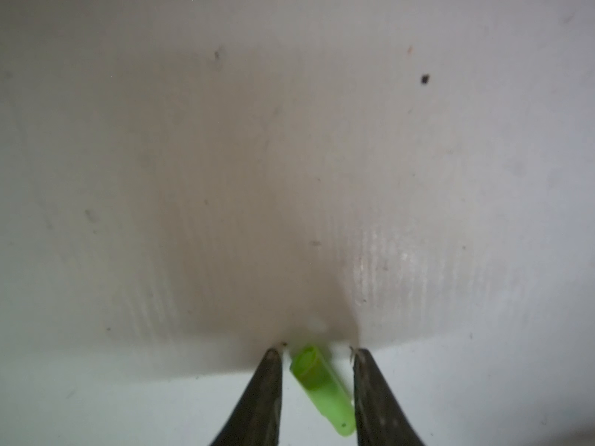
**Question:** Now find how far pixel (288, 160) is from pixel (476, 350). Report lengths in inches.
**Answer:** 4.2 inches

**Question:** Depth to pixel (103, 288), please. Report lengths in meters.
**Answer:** 0.082 meters

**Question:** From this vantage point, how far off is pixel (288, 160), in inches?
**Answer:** 2.8 inches

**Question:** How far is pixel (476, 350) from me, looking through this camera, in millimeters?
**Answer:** 99 millimeters

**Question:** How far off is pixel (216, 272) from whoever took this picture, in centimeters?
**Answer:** 8.3 centimeters

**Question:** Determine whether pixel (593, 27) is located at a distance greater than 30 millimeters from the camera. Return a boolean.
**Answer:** true

